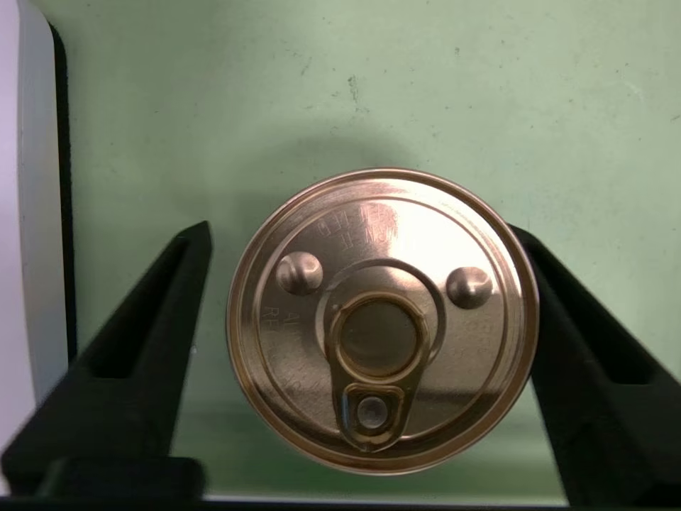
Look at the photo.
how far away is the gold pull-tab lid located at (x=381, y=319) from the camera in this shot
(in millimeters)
98 mm
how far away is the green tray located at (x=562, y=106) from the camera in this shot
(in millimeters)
132 mm
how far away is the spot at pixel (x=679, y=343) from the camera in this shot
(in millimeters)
141 mm
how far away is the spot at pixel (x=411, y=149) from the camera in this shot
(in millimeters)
131 mm
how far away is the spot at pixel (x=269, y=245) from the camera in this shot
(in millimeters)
96 mm
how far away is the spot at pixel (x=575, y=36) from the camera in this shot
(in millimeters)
130 mm
